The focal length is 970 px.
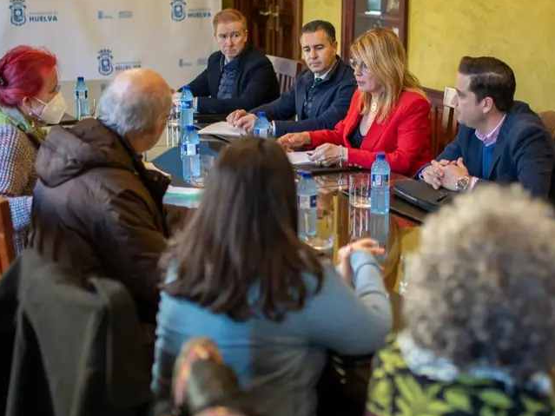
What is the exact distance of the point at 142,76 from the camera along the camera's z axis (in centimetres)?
257

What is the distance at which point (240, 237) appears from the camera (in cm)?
167

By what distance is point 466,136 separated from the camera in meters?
3.43

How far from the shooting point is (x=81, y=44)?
6840 millimetres

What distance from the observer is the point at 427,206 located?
292cm

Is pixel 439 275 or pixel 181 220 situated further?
pixel 181 220

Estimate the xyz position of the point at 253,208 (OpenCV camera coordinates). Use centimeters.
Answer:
(-4, 0, 168)

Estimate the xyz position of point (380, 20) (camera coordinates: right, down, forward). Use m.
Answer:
(0.65, -1.17, 6.01)

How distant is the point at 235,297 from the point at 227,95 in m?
3.72

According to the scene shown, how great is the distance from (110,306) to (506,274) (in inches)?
26.4

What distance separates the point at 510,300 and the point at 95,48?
19.6ft

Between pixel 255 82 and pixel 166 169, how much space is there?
171cm

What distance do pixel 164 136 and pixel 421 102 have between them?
121 centimetres

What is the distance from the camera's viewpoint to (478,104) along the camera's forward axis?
3194mm

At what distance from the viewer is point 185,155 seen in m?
3.63

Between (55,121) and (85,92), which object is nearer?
(55,121)

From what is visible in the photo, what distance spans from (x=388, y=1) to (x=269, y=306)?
15.0 feet

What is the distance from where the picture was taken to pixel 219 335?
1715 mm

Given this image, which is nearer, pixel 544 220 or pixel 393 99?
pixel 544 220

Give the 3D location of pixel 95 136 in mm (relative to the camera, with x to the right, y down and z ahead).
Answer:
(-441, -174, 2401)

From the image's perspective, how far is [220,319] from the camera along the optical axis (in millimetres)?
1708

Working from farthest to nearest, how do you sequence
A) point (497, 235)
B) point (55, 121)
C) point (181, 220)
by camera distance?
point (55, 121), point (181, 220), point (497, 235)

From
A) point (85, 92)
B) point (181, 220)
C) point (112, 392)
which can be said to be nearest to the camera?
point (112, 392)
